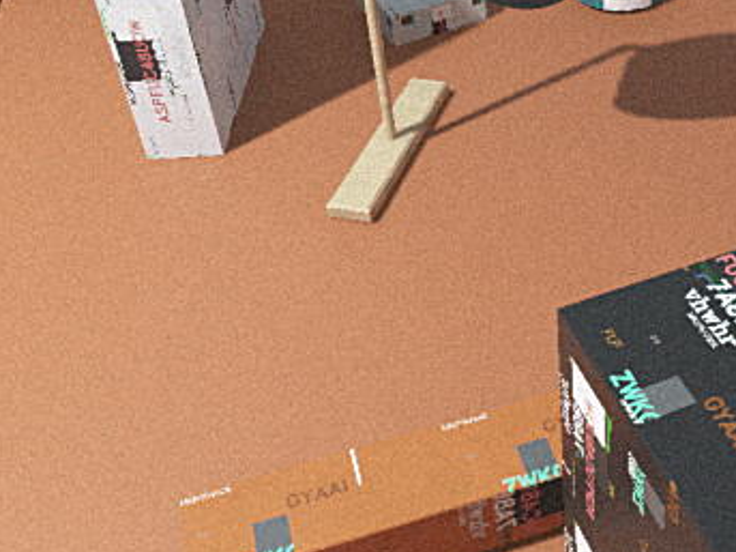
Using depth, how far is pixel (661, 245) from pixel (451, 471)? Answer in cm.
Looks like 23.3 centimeters.

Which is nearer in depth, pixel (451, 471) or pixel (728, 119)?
Pretty sure it's pixel (451, 471).

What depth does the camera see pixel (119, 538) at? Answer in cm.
That's 53.8 centimeters.

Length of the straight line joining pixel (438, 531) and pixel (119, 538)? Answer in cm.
I'd say 16.1 centimeters.

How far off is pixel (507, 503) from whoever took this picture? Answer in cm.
47.7 centimeters, roughly.

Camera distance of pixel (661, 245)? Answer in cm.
That's 63.4 centimeters.

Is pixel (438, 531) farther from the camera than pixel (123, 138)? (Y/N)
N

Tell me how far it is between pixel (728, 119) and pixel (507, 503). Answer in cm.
About 38.2 centimeters, straight-line.

